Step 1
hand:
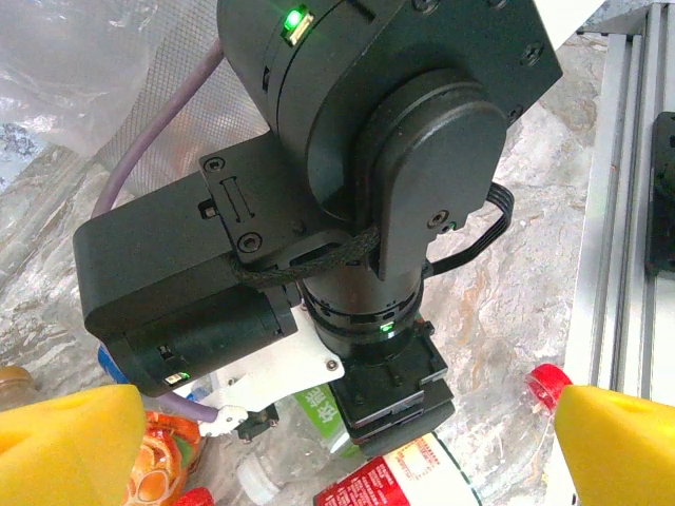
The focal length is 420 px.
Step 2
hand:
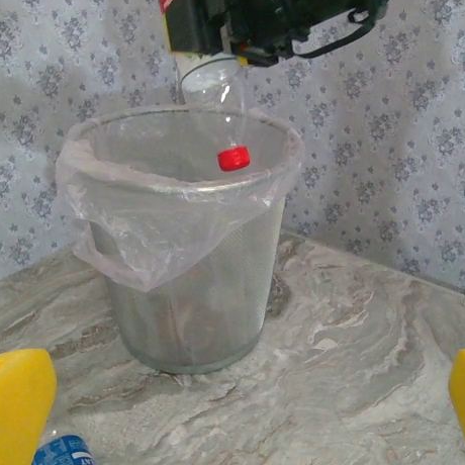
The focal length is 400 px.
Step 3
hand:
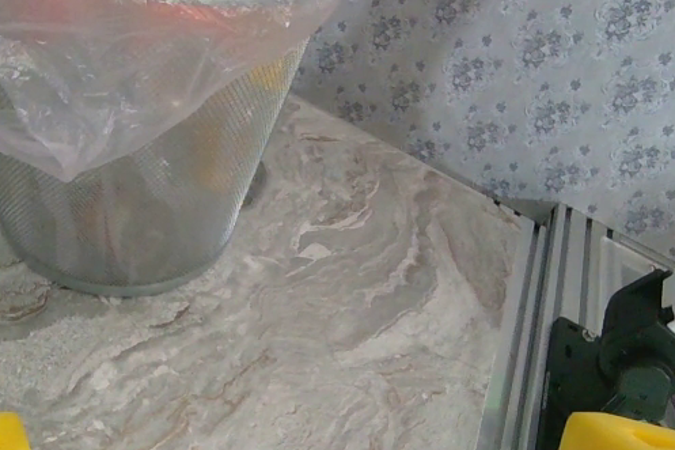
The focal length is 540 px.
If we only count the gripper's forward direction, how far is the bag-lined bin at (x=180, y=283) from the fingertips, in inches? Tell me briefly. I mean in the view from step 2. 10.9 inches more.
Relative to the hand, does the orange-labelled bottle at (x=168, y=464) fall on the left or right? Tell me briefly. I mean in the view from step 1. I'm going with left.
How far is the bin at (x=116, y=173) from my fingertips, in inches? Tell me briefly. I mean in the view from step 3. roughly 10.9 inches
